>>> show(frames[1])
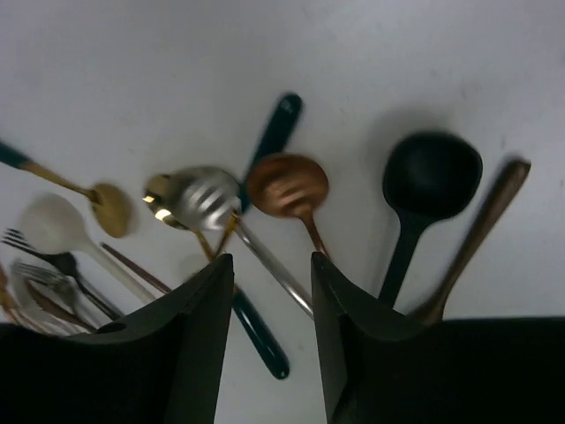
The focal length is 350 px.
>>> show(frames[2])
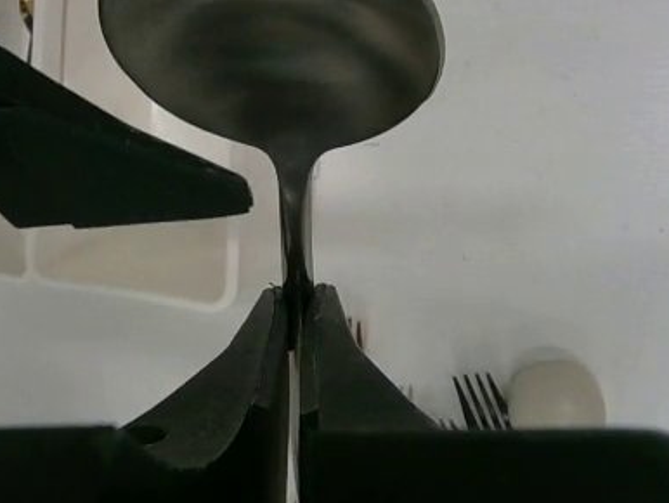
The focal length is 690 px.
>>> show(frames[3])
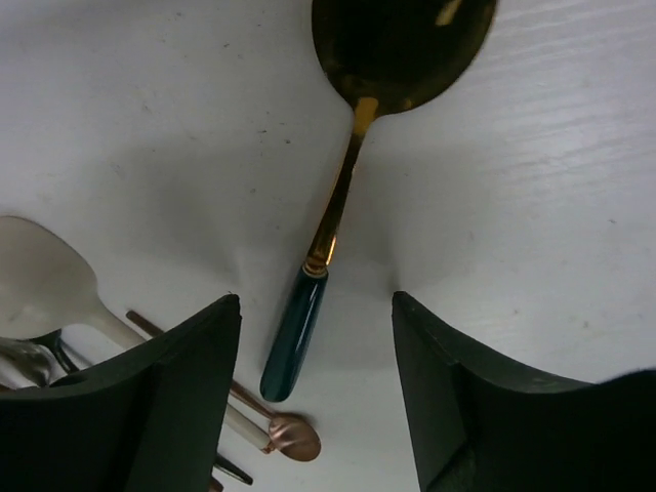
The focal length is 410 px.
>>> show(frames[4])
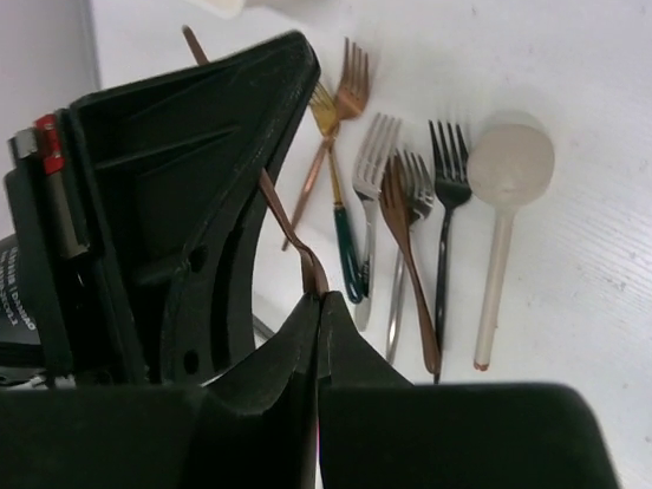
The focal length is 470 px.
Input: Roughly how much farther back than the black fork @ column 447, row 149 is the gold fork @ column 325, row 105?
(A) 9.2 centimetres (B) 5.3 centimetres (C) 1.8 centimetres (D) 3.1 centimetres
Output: B
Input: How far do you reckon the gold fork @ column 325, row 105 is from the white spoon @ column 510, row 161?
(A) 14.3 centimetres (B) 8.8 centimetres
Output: A
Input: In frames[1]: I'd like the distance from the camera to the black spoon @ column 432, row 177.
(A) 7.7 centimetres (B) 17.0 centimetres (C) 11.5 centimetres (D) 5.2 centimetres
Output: B
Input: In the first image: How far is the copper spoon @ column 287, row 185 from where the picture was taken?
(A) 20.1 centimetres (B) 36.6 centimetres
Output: A
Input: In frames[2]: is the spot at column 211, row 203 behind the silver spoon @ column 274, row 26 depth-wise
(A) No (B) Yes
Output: B
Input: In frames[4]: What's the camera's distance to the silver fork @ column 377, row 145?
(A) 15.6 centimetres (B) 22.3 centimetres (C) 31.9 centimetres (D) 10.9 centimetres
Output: C
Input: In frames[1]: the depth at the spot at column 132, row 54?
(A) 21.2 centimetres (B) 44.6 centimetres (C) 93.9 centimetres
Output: A
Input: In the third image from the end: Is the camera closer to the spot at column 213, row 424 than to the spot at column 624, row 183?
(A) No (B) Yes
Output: B
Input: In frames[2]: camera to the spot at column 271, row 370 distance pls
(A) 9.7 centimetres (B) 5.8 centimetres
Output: A
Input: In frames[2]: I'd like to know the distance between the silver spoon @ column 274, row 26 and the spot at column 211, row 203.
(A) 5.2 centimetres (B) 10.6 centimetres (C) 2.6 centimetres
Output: B
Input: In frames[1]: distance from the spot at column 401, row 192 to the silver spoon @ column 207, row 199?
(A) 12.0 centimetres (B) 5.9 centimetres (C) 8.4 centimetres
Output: A
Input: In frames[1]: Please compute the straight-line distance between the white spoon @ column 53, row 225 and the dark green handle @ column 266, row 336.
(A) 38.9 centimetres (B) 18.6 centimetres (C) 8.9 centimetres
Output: B
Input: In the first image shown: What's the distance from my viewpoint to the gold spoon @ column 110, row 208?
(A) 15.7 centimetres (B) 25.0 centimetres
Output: B
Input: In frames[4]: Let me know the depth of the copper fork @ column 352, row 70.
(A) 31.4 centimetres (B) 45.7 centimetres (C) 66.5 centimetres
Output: A
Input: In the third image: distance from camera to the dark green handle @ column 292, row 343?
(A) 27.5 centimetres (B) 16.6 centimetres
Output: B
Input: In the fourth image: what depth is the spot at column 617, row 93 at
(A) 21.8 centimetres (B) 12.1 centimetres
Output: A
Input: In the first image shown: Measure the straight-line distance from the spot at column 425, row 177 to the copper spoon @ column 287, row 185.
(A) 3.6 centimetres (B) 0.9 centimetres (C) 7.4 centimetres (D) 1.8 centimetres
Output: C
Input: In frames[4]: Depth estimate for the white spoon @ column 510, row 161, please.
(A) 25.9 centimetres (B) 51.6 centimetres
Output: A
